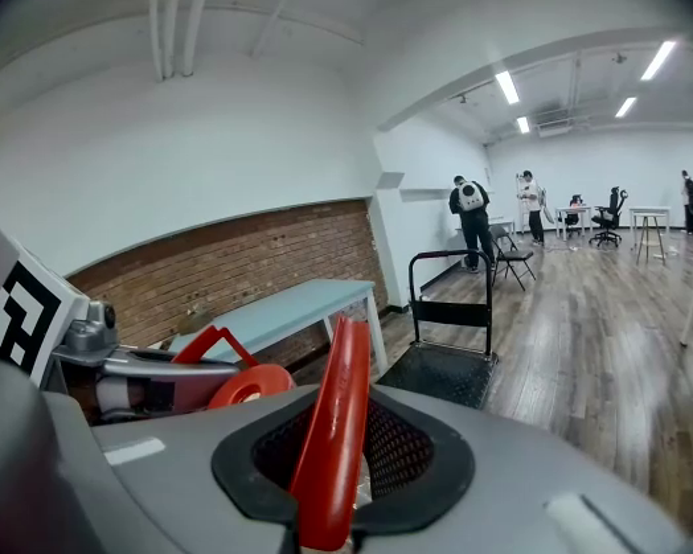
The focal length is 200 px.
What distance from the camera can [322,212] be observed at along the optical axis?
72.85 inches

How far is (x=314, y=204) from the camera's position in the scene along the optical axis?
1.77 metres

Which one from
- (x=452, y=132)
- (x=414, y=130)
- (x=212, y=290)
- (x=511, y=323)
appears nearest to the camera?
(x=212, y=290)

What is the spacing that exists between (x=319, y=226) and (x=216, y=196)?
0.91 m

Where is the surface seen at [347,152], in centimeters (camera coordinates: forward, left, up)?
(186.2, -0.7, 126.9)

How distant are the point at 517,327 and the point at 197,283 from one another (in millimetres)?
2584

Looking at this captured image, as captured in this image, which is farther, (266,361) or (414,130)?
(414,130)

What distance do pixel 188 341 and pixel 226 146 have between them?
1369mm

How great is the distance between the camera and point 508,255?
2.05 metres

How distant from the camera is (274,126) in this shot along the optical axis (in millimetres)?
1416

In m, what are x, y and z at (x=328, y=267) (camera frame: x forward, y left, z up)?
(1.895, 0.171, 0.089)

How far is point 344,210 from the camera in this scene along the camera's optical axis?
201.0cm

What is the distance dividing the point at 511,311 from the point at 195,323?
104.84 inches

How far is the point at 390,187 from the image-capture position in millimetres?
2158

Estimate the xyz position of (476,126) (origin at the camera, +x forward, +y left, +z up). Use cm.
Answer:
(379.8, -322.2, 380.5)

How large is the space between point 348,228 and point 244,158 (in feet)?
3.80

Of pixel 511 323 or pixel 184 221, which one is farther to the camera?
pixel 511 323

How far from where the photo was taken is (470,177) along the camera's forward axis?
12.922ft

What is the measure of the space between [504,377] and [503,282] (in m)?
1.84

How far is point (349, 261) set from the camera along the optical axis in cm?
204.7

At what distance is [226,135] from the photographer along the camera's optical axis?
3.939 ft

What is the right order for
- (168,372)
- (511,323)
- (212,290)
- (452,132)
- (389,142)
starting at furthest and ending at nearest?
(452,132) → (389,142) → (511,323) → (212,290) → (168,372)
